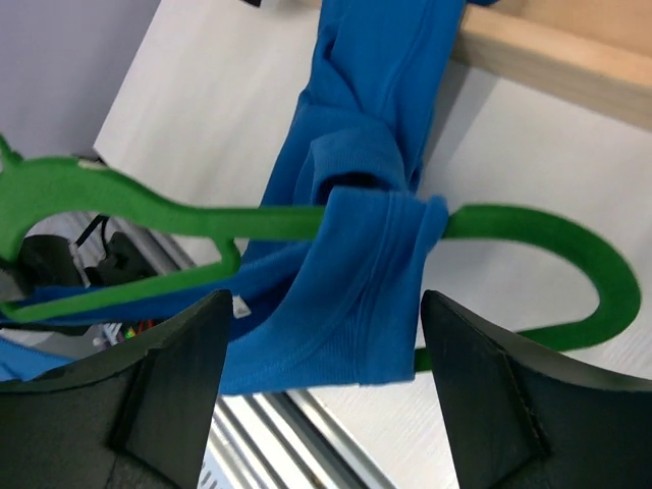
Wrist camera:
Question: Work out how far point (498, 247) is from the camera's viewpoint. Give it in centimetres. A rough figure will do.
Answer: 28

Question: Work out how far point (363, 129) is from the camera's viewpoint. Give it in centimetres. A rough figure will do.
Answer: 27

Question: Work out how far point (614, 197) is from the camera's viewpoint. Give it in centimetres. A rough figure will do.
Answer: 24

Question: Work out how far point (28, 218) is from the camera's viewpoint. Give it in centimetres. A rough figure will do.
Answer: 17

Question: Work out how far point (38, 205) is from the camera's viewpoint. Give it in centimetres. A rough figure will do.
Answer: 16

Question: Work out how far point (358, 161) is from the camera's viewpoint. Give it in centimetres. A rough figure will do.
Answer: 24

